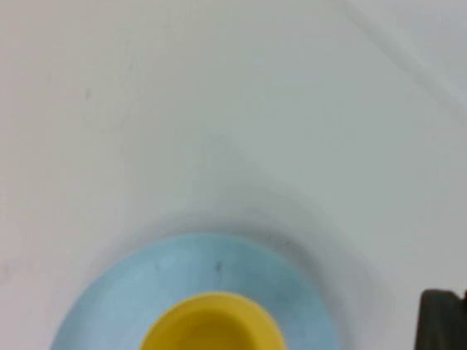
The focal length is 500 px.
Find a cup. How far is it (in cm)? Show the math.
Pixel: (211, 338)
Edges: (144, 335), (281, 335)
Size in pixels = 281 - 144 = 137 px
True size ≈ 8.7 cm
Depth = focal length * true size / size in pixels = 500 * 8.7 / 137 = 31.8 cm
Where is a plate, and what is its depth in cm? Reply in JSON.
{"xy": [109, 313], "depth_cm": 32.5}
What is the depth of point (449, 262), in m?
0.365
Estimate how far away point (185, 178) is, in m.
0.338
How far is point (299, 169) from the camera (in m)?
0.359
